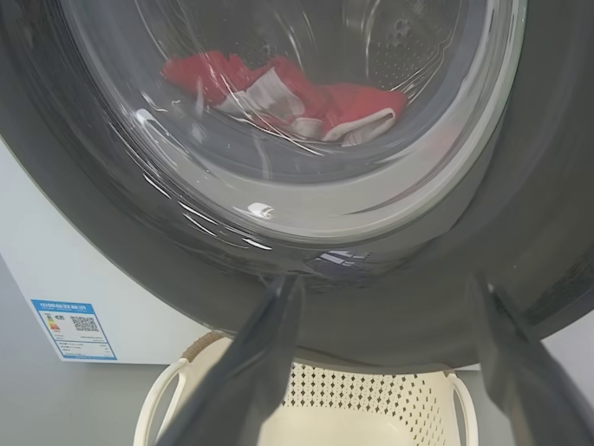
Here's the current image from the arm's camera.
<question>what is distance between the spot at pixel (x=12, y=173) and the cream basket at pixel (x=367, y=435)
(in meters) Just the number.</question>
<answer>0.472</answer>
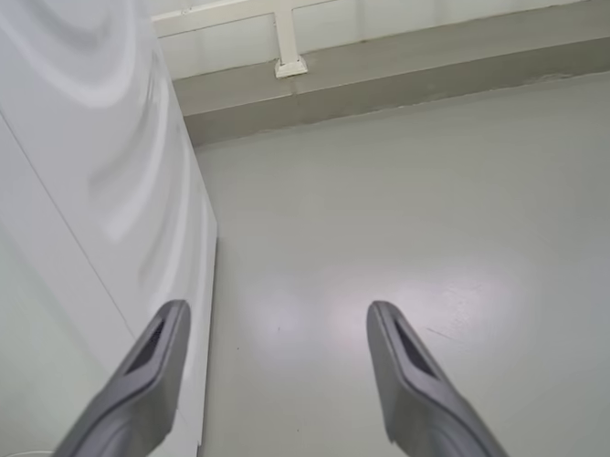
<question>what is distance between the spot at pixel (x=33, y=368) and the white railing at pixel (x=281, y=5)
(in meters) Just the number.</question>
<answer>0.834</answer>
